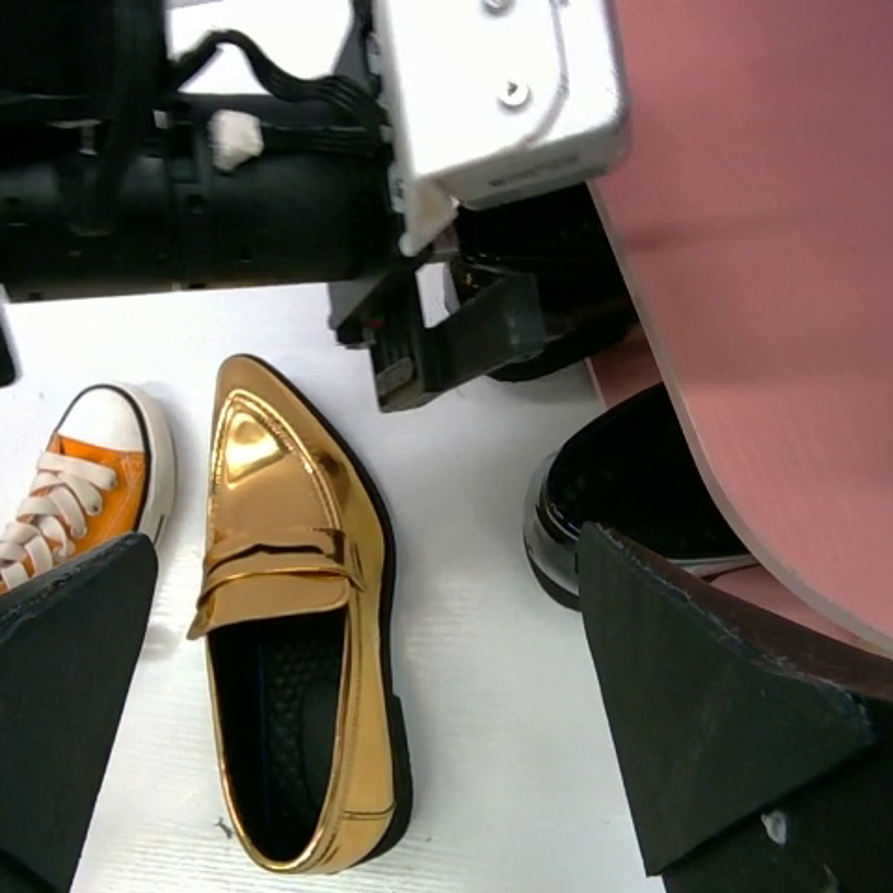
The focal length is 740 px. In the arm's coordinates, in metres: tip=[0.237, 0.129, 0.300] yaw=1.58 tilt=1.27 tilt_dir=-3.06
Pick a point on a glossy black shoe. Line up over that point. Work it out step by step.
Glossy black shoe: at (622, 475)
Spot straight below the gripper: (508, 673)
Gap right in the image ≈ 0.065 m
Gap up in the image ≈ 0.067 m
Image right, in the arm's axes = (cos(yaw), sin(yaw)) = (cos(1.58), sin(1.58)) = (-0.009, 1.000)
Image up, in the arm's axes = (-sin(yaw), cos(yaw)) = (-1.000, -0.009)
Move = gap right × image right + gap up × image up = 0.065 × (-0.009, 1.000) + 0.067 × (-1.000, -0.009) = (-0.068, 0.064) m
Goal = tip + move = (0.237, 0.129) + (-0.068, 0.064) = (0.169, 0.193) m
Length of the move = √((-0.068)² + 0.064²) = 0.093 m
Lined up already (within 0.02 m)? 0.093 ≥ 0.02, so no
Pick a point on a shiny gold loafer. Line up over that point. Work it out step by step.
Shiny gold loafer: at (296, 599)
Spot straight below the gripper: (508, 673)
Gap right in the image ≈ -0.089 m
Gap up in the image ≈ 0.029 m
Image right, in the arm's axes = (cos(yaw), sin(yaw)) = (cos(1.58), sin(1.58)) = (-0.009, 1.000)
Image up, in the arm's axes = (-sin(yaw), cos(yaw)) = (-1.000, -0.009)
Move = gap right × image right + gap up × image up = -0.089 × (-0.009, 1.000) + 0.029 × (-1.000, -0.009) = (-0.028, -0.089) m
Goal = tip + move = (0.237, 0.129) + (-0.028, -0.089) = (0.209, 0.040) m
Length of the move = √((-0.028)² + (-0.089)²) = 0.093 m
Lined up already (within 0.02 m)? 0.093 ≥ 0.02, so no
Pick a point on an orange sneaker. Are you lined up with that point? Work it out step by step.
Orange sneaker: at (101, 484)
Spot straight below the gripper: (508, 673)
Gap right in the image ≈ -0.227 m
Gap up in the image ≈ 0.111 m
Image right, in the arm's axes = (cos(yaw), sin(yaw)) = (cos(1.58), sin(1.58)) = (-0.009, 1.000)
Image up, in the arm's axes = (-sin(yaw), cos(yaw)) = (-1.000, -0.009)
Move = gap right × image right + gap up × image up = -0.227 × (-0.009, 1.000) + 0.111 × (-1.000, -0.009) = (-0.109, -0.228) m
Goal = tip + move = (0.237, 0.129) + (-0.109, -0.228) = (0.128, -0.099) m
Length of the move = √((-0.109)² + (-0.228)²) = 0.253 m
Lined up (within 0.02 m)? 0.253 ≥ 0.02, so no
